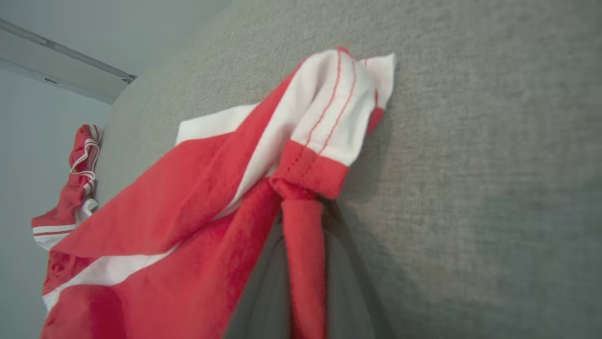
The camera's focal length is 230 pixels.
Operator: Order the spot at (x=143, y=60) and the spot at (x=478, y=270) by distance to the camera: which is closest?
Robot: It looks like the spot at (x=478, y=270) is nearer.
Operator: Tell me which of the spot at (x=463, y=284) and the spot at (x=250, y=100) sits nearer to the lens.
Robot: The spot at (x=463, y=284), by the look of it.
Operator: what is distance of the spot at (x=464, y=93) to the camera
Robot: That's 0.072 m.
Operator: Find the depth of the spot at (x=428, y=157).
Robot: The camera is 0.075 m from the spot at (x=428, y=157).
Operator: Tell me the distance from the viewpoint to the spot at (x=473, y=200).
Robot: Its depth is about 0.066 m.
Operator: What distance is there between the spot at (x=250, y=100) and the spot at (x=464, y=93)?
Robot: Around 0.108 m.
